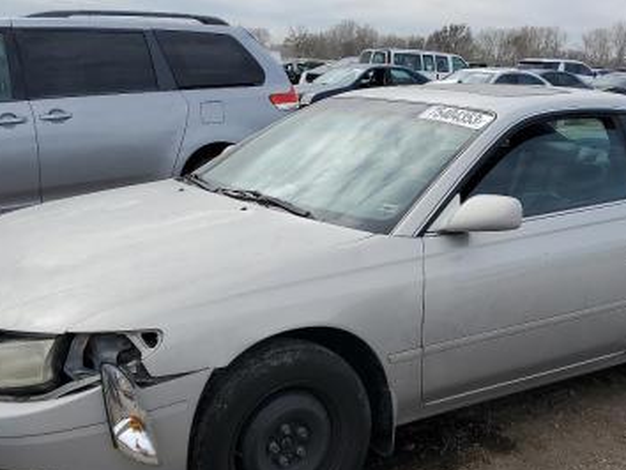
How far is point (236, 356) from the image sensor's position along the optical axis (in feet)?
9.47

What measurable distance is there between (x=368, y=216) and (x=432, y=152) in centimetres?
43

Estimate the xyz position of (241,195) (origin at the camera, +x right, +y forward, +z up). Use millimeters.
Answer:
(-307, 3881, 169)

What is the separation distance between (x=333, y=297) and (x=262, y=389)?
0.41m

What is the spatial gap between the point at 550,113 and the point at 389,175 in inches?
32.5

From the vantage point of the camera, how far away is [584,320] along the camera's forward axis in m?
3.82

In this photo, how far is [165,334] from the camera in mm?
2782

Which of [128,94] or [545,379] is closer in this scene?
[545,379]

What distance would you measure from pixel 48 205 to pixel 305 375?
1646mm

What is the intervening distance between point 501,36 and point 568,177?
7698cm

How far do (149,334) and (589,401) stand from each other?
2.56 metres

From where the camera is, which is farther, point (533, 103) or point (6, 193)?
point (6, 193)

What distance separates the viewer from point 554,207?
3802 millimetres

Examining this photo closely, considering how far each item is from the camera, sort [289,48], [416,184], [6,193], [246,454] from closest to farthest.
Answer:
1. [246,454]
2. [416,184]
3. [6,193]
4. [289,48]

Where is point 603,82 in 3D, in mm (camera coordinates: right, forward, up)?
(9092, 27826, 4764)

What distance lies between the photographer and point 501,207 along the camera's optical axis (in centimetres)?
330

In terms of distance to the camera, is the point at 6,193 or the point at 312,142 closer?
the point at 312,142

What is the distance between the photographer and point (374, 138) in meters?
3.90

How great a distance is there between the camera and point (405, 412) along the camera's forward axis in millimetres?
3427

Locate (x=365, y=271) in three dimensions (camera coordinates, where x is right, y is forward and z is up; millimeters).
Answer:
(189, 3206, -132)

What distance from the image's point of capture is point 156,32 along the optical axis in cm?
744

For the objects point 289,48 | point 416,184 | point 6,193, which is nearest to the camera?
point 416,184

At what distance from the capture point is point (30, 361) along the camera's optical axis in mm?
2758
